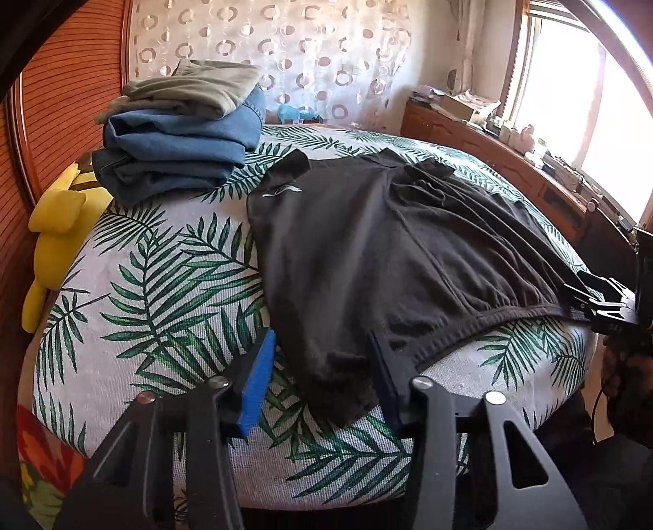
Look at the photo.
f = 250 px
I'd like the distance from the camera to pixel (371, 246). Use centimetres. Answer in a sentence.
That's 18.3 centimeters.

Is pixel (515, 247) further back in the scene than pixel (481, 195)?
Nope.

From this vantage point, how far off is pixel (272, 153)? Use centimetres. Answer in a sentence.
The camera is 29.8 centimeters from pixel (272, 153).

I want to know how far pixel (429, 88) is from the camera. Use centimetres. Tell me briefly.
Around 153.8 centimeters.

